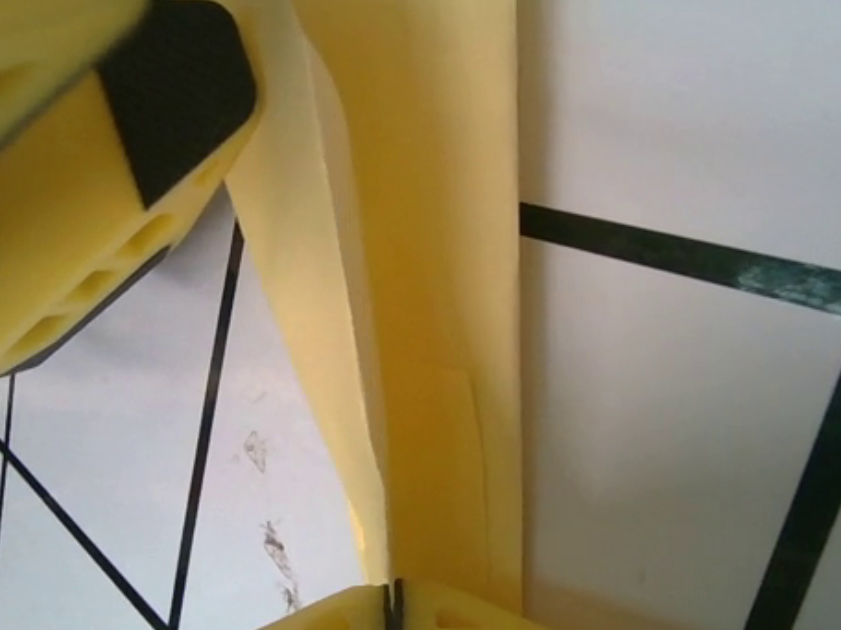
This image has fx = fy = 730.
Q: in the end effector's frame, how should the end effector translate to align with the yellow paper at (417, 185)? right 3 millimeters, up 50 millimeters
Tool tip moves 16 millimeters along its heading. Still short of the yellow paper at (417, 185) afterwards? yes
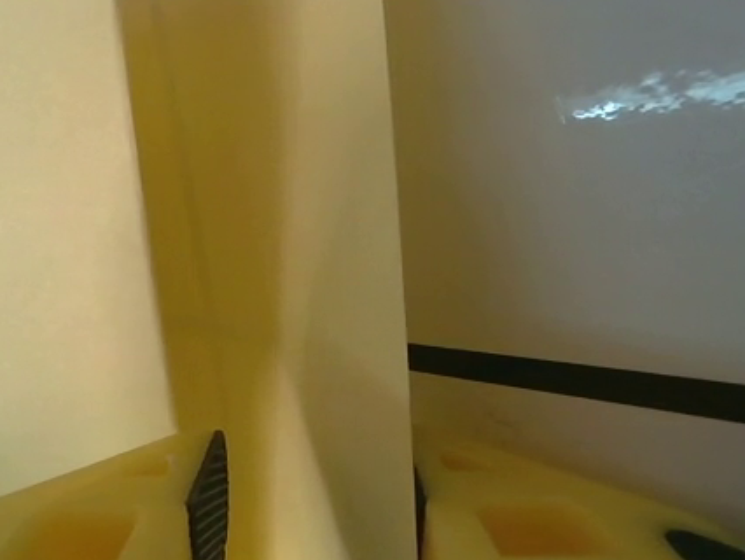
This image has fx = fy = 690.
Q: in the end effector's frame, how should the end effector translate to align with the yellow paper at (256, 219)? left 7 millimeters, up 24 millimeters
